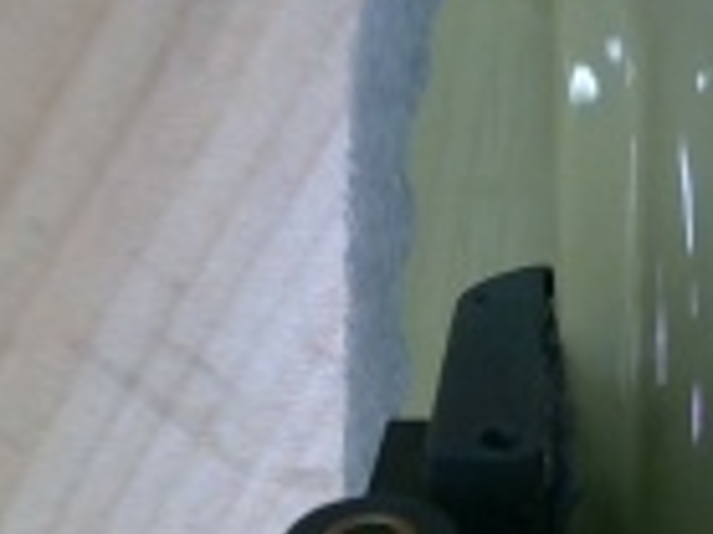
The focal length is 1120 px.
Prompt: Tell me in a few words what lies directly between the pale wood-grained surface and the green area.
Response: A blue-grey strip

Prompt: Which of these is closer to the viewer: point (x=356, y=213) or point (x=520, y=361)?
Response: point (x=520, y=361)

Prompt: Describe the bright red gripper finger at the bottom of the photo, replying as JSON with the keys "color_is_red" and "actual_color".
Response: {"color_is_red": false, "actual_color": "black"}

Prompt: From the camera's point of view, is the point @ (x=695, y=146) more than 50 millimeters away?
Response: yes

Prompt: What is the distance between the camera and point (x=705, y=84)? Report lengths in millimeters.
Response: approx. 89 millimeters

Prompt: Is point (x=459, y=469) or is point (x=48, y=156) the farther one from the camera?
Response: point (x=48, y=156)

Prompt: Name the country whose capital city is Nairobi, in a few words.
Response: Kenya

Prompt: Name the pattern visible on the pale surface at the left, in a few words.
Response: Diagonal wood-grain streaks

